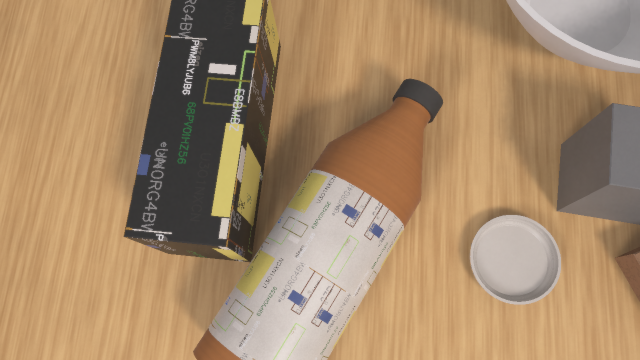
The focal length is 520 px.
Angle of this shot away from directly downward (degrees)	15 degrees
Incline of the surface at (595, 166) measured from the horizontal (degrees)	90 degrees
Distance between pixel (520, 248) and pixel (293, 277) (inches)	6 inches
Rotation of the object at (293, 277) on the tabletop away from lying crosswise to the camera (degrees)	58 degrees
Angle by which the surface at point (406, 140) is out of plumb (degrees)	55 degrees
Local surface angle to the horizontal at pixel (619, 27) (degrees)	0 degrees
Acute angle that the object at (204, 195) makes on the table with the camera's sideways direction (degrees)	84 degrees
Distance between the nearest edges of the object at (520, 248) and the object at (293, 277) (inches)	2 inches
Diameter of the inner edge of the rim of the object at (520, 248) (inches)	2 inches
